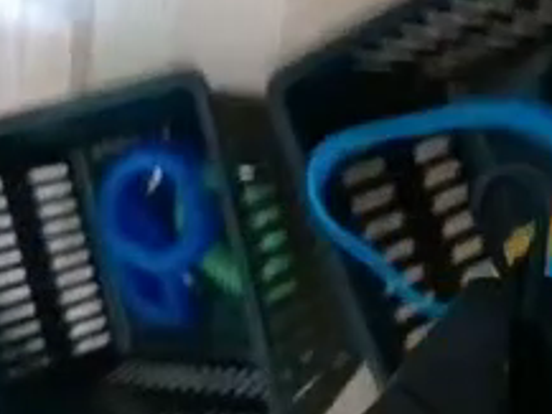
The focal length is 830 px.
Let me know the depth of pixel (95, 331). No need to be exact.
about 35 centimetres
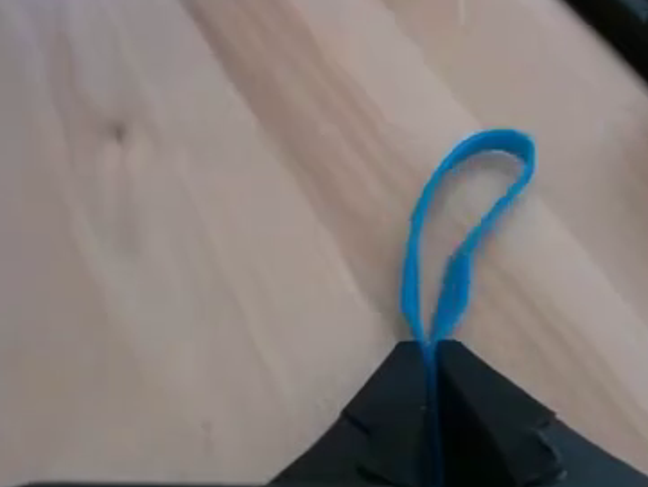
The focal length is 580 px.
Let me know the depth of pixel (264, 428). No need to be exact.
about 10 centimetres
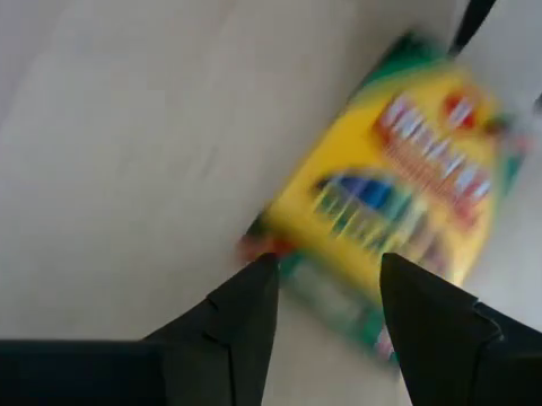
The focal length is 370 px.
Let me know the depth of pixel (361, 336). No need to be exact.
about 12 centimetres
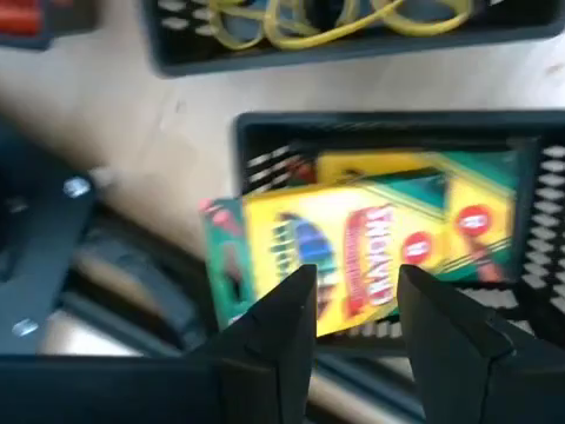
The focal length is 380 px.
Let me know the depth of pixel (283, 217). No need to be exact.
about 16 centimetres
